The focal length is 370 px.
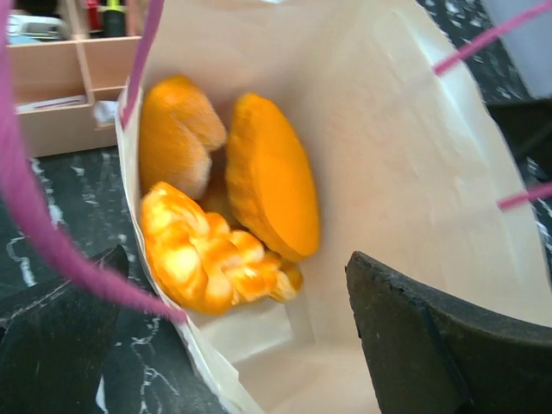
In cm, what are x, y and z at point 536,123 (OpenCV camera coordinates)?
(18.9, -6.1, 28.9)

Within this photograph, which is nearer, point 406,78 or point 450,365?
point 450,365

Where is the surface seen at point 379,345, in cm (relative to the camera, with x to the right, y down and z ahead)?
(3.1, 4.2, 11.6)

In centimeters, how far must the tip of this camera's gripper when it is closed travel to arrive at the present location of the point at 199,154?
8.7

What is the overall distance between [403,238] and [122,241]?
26.2cm

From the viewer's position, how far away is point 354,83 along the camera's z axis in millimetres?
230

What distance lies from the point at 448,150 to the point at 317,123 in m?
0.094

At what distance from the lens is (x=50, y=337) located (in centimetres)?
8.6

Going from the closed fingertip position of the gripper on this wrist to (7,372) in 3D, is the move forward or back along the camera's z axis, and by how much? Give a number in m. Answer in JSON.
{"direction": "back", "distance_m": 0.078}

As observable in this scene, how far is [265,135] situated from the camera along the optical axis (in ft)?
0.796

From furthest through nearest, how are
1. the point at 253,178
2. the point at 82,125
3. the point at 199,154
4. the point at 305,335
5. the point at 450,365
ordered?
the point at 305,335, the point at 82,125, the point at 253,178, the point at 199,154, the point at 450,365

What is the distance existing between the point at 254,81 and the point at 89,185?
22.2 cm

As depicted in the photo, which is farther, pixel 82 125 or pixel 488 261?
pixel 82 125

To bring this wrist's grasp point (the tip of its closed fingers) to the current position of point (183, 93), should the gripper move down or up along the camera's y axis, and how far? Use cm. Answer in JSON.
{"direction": "up", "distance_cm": 8.0}

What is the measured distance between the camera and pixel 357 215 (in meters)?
0.267

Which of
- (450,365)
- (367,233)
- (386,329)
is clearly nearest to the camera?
(450,365)

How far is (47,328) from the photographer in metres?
0.085

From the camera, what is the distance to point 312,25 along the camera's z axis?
0.681 feet

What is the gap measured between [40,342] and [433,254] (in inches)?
7.74

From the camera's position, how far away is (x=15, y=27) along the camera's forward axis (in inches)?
13.55

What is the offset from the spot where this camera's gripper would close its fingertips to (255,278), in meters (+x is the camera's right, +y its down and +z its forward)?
(0.003, 0.026, 0.092)

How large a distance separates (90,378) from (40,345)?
3.4 cm

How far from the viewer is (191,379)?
0.350 metres

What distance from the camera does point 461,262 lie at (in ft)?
0.661

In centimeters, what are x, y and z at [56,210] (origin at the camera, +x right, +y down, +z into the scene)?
(-21.4, 0.3, 34.4)

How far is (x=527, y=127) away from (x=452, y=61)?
0.149 metres

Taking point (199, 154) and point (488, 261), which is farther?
point (199, 154)
